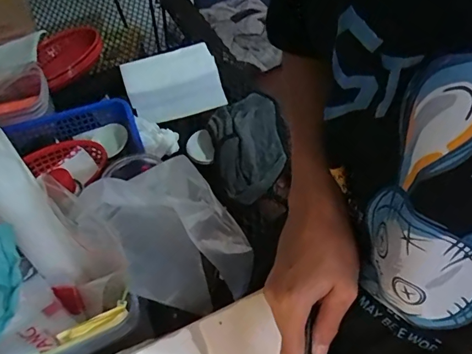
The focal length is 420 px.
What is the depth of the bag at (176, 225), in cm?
49.9
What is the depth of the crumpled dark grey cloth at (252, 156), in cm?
77.2
